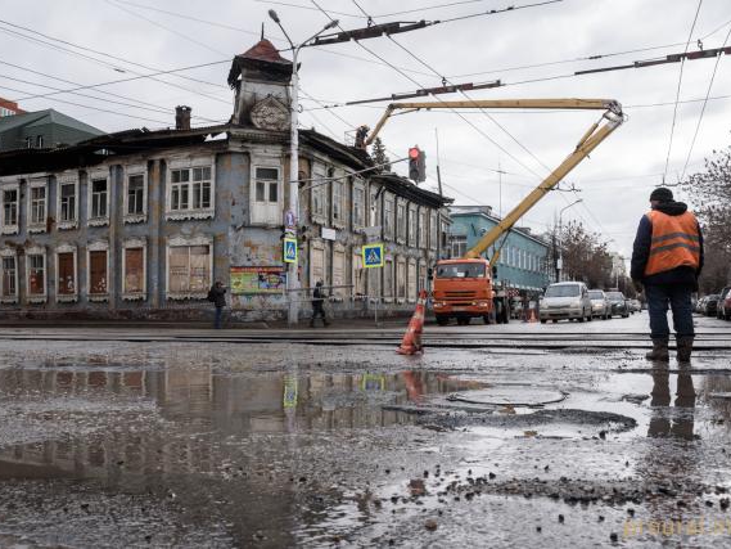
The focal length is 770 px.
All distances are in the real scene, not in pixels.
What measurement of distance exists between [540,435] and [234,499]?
75.7 inches

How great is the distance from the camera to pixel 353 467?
342cm

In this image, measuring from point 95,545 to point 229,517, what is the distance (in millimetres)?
456

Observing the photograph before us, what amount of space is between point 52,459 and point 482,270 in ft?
92.0

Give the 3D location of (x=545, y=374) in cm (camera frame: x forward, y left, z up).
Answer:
(744, -173, -97)

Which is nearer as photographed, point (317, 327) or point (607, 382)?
point (607, 382)

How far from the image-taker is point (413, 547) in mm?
2334

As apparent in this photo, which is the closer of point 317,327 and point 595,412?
point 595,412

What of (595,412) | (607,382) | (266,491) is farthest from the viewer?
(607,382)

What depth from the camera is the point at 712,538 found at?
2391 mm

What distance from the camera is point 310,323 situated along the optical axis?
2826cm

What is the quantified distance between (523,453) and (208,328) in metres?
24.9

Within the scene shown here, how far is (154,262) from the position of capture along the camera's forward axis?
112 ft

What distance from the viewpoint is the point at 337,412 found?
5131 mm

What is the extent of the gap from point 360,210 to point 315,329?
18072 mm

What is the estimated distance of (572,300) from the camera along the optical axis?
1440 inches

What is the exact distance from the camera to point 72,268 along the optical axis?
3652cm

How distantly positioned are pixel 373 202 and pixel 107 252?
47.0 ft

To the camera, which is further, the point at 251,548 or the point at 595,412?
the point at 595,412

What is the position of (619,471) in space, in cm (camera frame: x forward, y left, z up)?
(328, -108, -83)

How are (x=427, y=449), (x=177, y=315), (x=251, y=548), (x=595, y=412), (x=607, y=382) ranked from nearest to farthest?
(x=251, y=548) < (x=427, y=449) < (x=595, y=412) < (x=607, y=382) < (x=177, y=315)

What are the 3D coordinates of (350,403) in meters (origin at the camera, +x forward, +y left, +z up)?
(5.57, 0.11, -0.93)

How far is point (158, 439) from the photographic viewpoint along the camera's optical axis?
4145 mm
